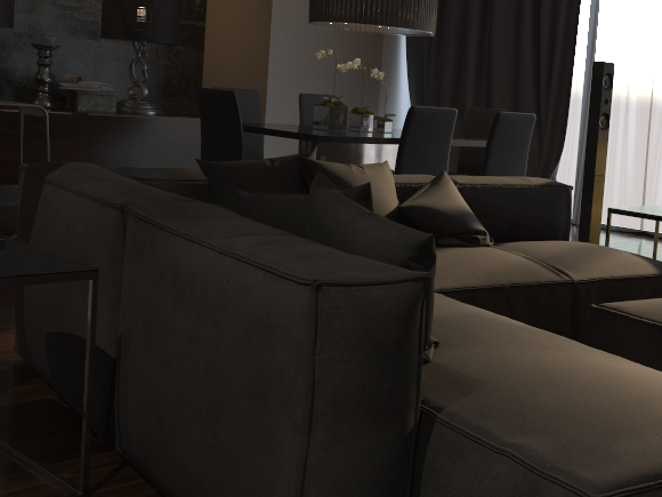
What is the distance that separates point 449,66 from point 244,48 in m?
1.80

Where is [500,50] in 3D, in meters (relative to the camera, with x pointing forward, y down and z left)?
(8.69, -1.74, -1.47)

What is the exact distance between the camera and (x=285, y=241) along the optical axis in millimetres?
2269

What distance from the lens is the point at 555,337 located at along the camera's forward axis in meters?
2.70

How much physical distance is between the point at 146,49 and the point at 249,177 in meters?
5.47

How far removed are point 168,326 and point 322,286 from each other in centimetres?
62

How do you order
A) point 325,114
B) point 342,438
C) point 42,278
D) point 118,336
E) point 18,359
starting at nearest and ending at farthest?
1. point 342,438
2. point 42,278
3. point 118,336
4. point 18,359
5. point 325,114

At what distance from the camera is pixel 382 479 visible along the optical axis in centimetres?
203

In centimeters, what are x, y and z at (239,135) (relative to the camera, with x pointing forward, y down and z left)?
(570, -63, 50)

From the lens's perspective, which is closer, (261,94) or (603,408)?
(603,408)

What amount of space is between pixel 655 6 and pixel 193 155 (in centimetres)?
397

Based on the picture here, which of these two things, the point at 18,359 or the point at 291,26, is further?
the point at 291,26

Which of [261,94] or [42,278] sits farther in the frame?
[261,94]

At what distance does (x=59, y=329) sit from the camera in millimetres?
3136

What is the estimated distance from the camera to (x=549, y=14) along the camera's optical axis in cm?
830

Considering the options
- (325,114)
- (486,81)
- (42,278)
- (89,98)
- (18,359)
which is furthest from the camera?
(486,81)

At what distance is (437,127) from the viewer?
555 cm

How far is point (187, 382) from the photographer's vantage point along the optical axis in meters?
2.30

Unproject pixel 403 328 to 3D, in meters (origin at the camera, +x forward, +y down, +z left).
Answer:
(1.99, 0.16, -0.14)

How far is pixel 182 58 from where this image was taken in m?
9.10

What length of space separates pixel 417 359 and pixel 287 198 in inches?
33.6

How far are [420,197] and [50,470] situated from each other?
1801 mm

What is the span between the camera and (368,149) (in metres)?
6.43
